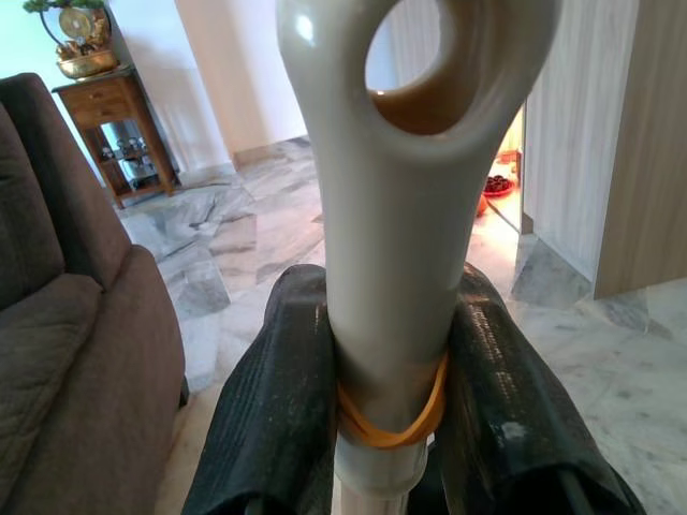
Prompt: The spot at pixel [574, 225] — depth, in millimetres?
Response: It's roughly 1203 mm from the lens.

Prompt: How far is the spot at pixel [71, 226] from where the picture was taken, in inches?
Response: Depth: 32 in.

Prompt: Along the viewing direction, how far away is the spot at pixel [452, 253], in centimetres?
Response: I'd estimate 6 cm.

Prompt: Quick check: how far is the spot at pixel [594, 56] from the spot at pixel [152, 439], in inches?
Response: Roughly 48 in in a straight line.

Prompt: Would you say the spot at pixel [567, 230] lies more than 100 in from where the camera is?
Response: No

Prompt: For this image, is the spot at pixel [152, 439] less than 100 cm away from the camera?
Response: Yes

